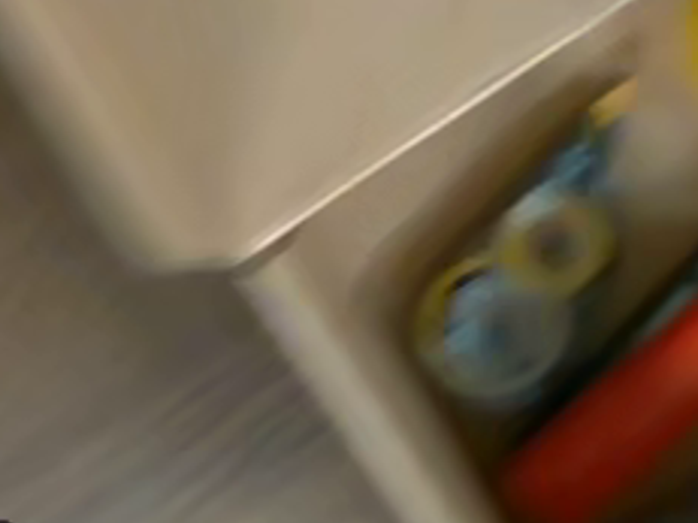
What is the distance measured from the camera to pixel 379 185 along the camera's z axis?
27.7 cm

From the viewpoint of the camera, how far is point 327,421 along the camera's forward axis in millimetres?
288

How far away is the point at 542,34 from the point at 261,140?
54mm

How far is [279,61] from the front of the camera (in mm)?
179

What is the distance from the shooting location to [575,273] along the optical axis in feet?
0.878

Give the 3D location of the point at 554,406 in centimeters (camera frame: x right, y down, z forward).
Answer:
(5.8, 4.1, 27.7)

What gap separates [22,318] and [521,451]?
0.479 ft

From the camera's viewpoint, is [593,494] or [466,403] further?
[466,403]

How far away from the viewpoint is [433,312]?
0.270m

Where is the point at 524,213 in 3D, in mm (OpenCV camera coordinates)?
(47, -13, 263)

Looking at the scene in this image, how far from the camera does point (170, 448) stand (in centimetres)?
29.0

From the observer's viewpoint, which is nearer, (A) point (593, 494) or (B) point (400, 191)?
(A) point (593, 494)

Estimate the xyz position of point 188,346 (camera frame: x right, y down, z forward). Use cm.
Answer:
(-4.6, 2.4, 28.5)

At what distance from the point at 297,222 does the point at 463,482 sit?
111mm

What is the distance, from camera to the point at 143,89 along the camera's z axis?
0.180m

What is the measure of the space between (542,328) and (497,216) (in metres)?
0.033

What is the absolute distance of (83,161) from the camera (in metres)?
0.278

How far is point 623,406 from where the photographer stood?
9.81 inches

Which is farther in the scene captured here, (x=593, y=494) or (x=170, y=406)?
(x=170, y=406)

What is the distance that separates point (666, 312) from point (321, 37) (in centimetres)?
14.4

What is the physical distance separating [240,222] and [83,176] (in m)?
0.116
